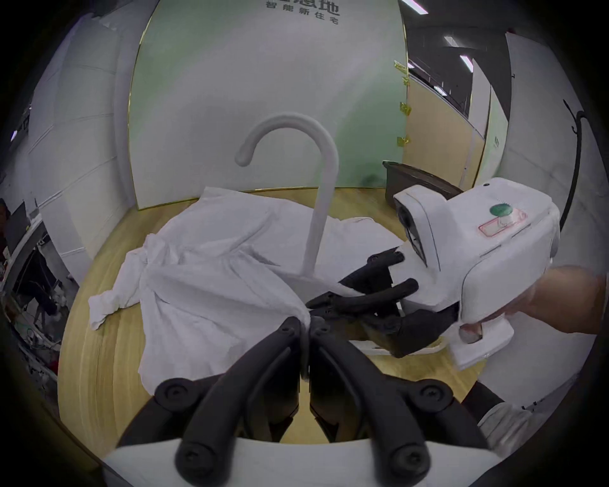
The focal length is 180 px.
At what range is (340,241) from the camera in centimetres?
38.6

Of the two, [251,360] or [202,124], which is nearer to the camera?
[251,360]

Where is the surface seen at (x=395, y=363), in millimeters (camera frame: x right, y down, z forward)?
(123, 162, 190)

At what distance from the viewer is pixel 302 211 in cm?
47.1

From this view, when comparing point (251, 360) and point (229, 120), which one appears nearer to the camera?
point (251, 360)

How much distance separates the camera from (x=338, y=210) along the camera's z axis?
543 mm

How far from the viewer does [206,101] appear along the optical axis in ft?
1.233

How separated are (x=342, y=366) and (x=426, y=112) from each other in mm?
1240

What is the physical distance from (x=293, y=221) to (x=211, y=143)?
1.201ft

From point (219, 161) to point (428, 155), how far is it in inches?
44.93

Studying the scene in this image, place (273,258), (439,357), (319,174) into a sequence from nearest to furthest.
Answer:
1. (439,357)
2. (273,258)
3. (319,174)

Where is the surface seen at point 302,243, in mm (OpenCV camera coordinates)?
(-5, -2, 370)

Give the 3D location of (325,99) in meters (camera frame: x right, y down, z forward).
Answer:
(0.077, -0.525, 0.516)

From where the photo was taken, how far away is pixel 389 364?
0.189m

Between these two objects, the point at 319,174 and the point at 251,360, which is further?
the point at 319,174

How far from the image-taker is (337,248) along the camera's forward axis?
1.205 ft

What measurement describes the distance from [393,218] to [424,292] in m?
0.520

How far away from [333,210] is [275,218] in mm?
191

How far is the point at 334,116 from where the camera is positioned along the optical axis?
1.841 ft

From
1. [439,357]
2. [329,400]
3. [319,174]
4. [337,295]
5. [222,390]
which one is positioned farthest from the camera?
[319,174]

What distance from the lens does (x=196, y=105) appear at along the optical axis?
0.368 metres

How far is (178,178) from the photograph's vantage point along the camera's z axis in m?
0.456

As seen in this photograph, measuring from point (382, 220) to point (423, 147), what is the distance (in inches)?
28.84
